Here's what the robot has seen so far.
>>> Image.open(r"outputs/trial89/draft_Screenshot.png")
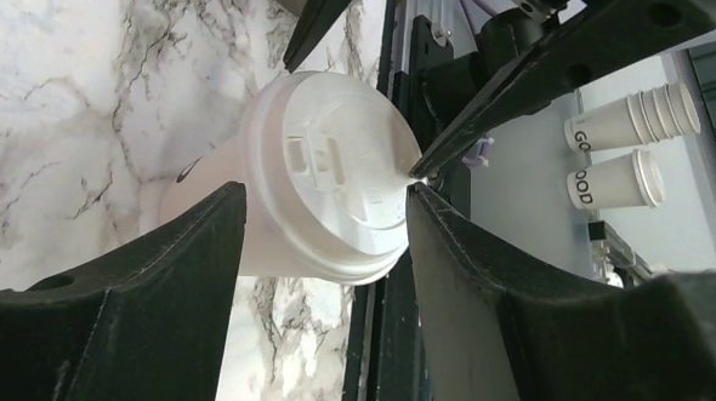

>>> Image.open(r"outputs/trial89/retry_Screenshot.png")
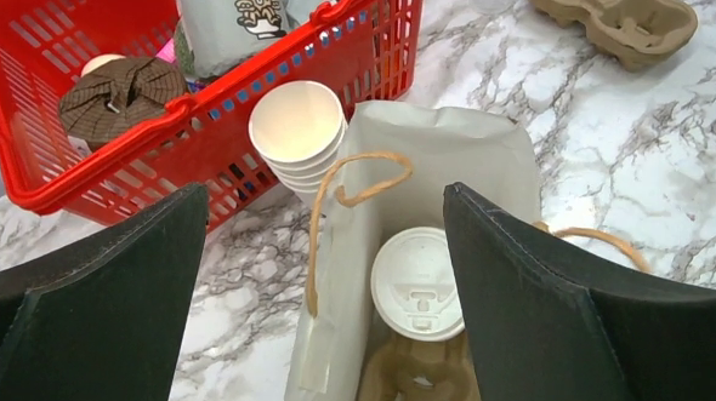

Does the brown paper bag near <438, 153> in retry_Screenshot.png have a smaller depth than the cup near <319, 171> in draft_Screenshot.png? nope
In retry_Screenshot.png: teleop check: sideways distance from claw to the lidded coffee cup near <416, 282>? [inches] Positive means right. 2.5
